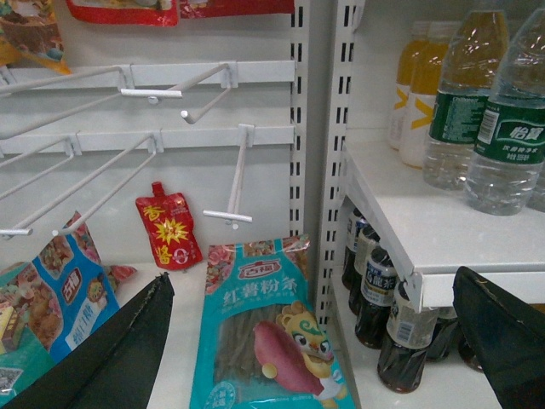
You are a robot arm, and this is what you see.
How much farther away does point 358,235 sit than point 433,58? Roughly is fine. 20 cm.
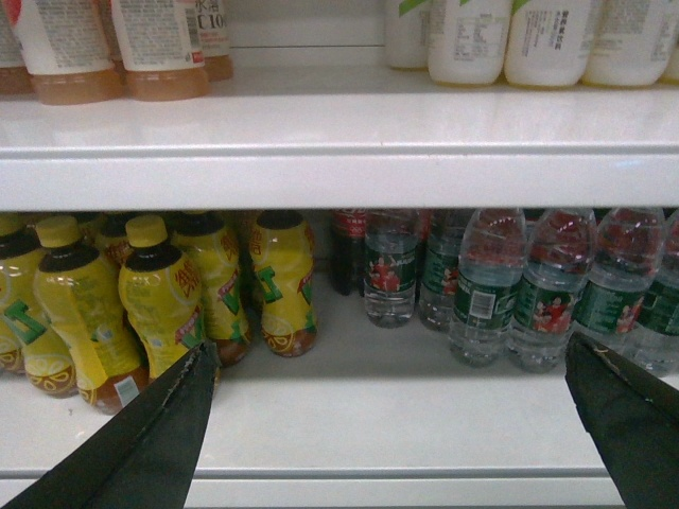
How much farther away does point 395,400 sit than point 627,77? Roughly is fine. 10 cm.
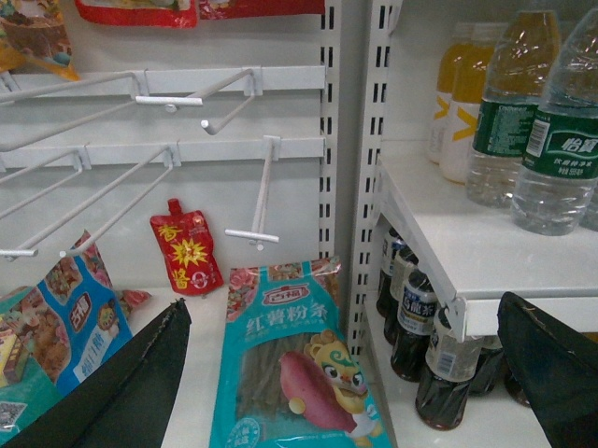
How much farther away does point 255,305 sit than point 121,337? Roughly is fine. 14 cm.
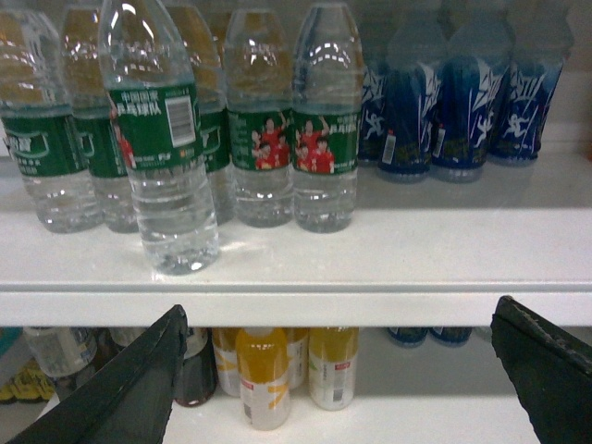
How much farther away does point 396,116 sit than point 343,172? Roughly is fine. 12 cm.
